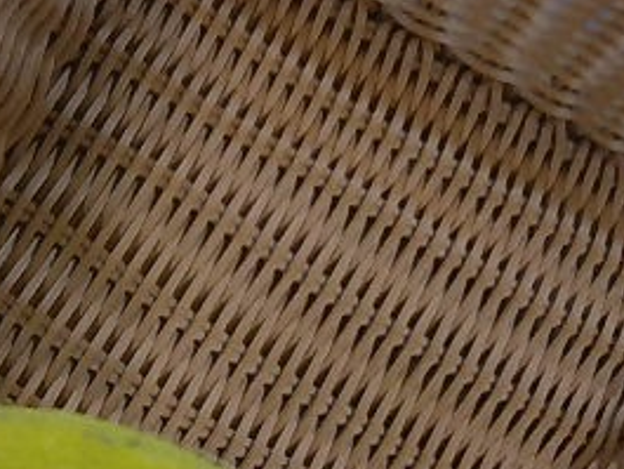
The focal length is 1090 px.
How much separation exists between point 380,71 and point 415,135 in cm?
2.0

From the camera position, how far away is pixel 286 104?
291 mm

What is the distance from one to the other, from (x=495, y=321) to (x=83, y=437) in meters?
0.199

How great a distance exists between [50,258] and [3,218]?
0.051 ft

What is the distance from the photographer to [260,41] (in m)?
0.289

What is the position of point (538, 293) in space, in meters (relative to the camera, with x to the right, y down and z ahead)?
(0.062, 0.016, 0.303)

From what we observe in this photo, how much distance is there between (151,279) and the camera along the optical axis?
280mm

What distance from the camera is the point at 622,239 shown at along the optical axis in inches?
12.13

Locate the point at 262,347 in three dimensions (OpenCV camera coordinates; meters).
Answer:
(-0.013, 0.030, 0.289)

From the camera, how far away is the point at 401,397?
296 mm

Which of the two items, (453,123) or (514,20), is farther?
(453,123)

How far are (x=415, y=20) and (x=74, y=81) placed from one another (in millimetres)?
92

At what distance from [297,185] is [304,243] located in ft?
0.053

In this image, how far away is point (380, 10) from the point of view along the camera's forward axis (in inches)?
11.70

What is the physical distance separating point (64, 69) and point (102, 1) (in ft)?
0.067

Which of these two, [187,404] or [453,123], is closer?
[187,404]

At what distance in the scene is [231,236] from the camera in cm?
28.6

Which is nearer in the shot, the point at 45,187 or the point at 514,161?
the point at 45,187

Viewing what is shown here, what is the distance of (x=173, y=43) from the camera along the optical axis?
0.283 m

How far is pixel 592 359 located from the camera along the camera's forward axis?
1.002 ft

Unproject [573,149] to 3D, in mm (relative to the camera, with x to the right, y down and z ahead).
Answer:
(73, -24, 307)
